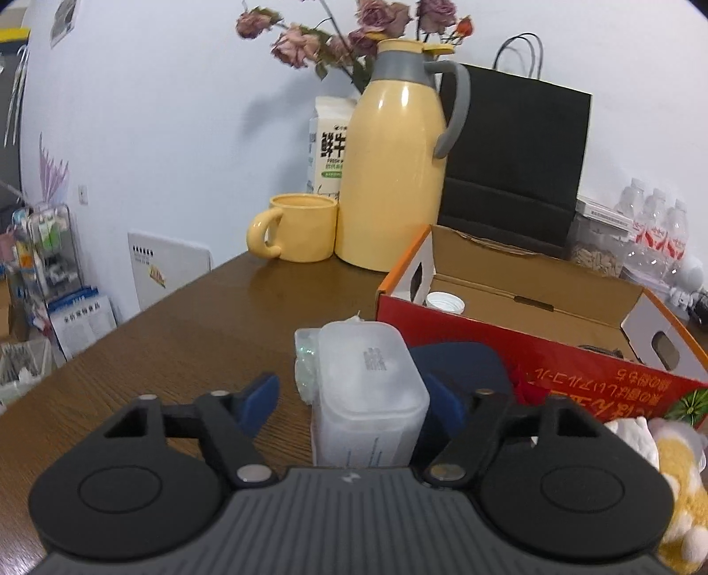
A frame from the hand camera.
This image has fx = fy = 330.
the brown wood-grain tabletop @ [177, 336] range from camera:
26.6 cm.
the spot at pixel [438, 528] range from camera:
4.3 cm.
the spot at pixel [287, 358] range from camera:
26.0 cm.
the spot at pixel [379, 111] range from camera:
35.6 cm.
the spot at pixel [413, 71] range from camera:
33.8 cm.
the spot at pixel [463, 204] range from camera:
50.4 cm.
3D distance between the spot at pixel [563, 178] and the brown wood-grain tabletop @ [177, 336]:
55.8 cm.
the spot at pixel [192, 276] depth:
92.5 cm.
